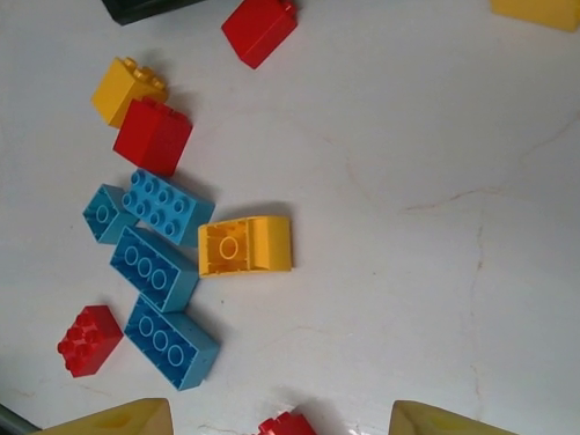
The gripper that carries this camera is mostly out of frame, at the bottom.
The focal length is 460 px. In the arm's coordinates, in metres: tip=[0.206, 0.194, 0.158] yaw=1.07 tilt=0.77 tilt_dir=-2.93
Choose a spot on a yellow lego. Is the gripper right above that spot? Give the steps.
Yellow lego: at (251, 244)
Spot straight below the gripper: (444, 353)
Offset right in the picture: about -0.099 m
Offset up in the picture: about 0.056 m
Picture right, in the arm's axes = (cos(yaw), sin(yaw)) = (cos(1.07), sin(1.07)) = (0.480, 0.877)
Picture up, in the arm's axes = (-sin(yaw), cos(yaw)) = (-0.877, 0.480)
Move = offset right * picture right + offset up * picture up = -0.099 * (0.480, 0.877) + 0.056 * (-0.877, 0.480) = (-0.097, -0.060) m
New position = tip + move = (0.206, 0.194) + (-0.097, -0.060) = (0.109, 0.134) m
Length of the move = sqrt((-0.097)^2 + (-0.060)^2) = 0.114 m
Lined up (within 0.02 m)? 0.114 >= 0.02, so no
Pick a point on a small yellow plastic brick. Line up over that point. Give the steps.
Small yellow plastic brick: at (126, 82)
Spot straight below the gripper: (444, 353)
Offset right in the picture: about -0.196 m
Offset up in the picture: about 0.173 m
Picture right, in the arm's axes = (cos(yaw), sin(yaw)) = (cos(1.07), sin(1.07)) = (0.480, 0.877)
Picture up, in the arm's axes = (-sin(yaw), cos(yaw)) = (-0.877, 0.480)
Move = offset right * picture right + offset up * picture up = -0.196 * (0.480, 0.877) + 0.173 * (-0.877, 0.480) = (-0.246, -0.089) m
New position = tip + move = (0.206, 0.194) + (-0.246, -0.089) = (-0.040, 0.105) m
Length of the move = sqrt((-0.246)^2 + (-0.089)^2) = 0.262 m
Lined up before the move (within 0.02 m)? 0.262 >= 0.02, so no
